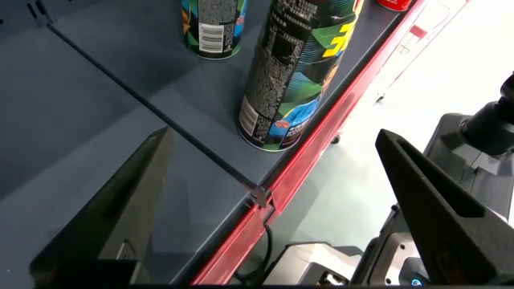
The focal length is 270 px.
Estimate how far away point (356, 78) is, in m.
0.333
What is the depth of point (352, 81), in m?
0.329
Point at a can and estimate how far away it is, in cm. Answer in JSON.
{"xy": [309, 25], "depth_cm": 14.5}
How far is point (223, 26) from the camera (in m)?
0.274
